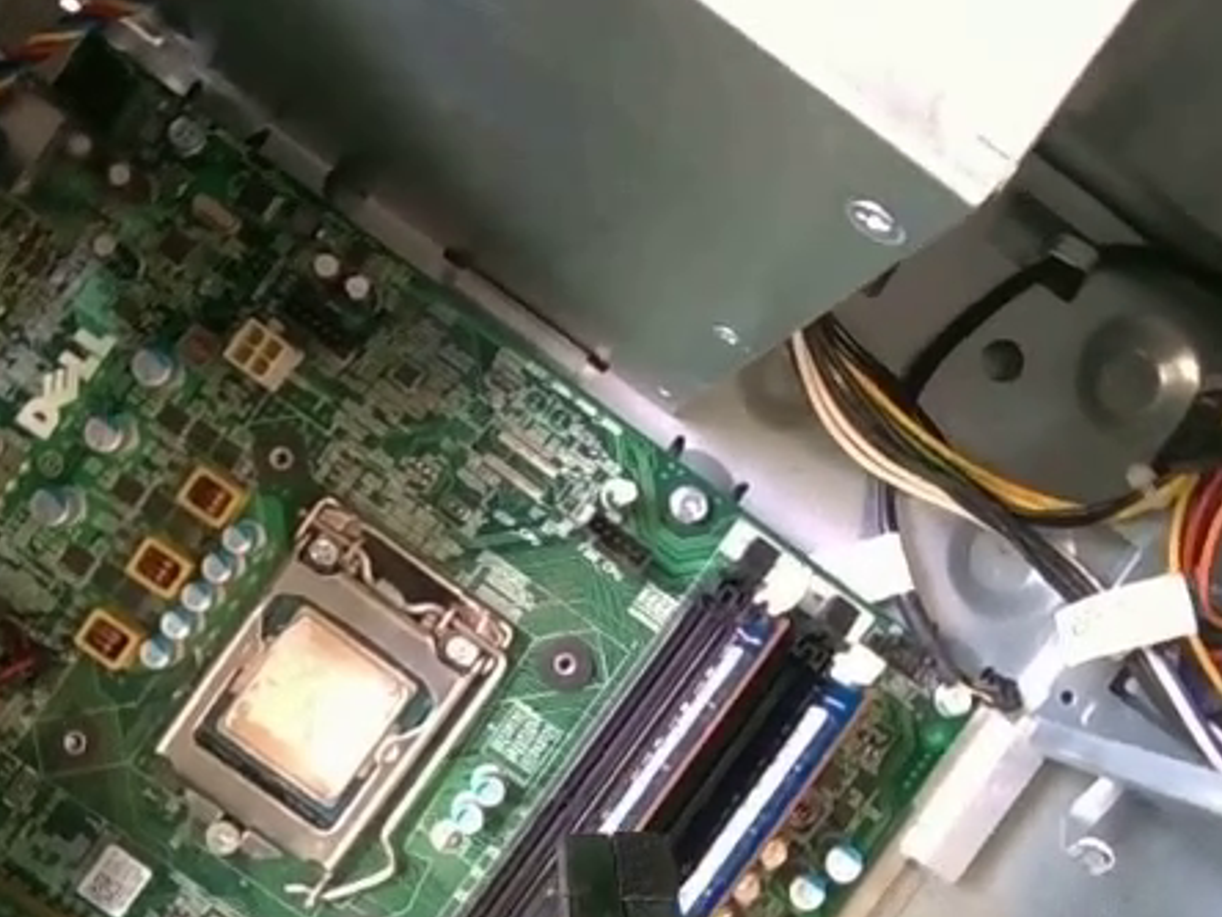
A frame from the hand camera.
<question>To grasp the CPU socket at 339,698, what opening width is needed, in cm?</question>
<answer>5.0 centimeters</answer>
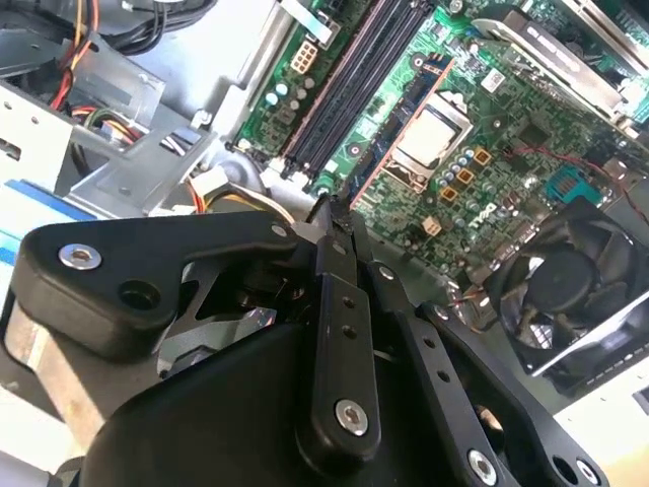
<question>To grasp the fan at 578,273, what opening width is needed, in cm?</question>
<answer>9.1 centimeters</answer>
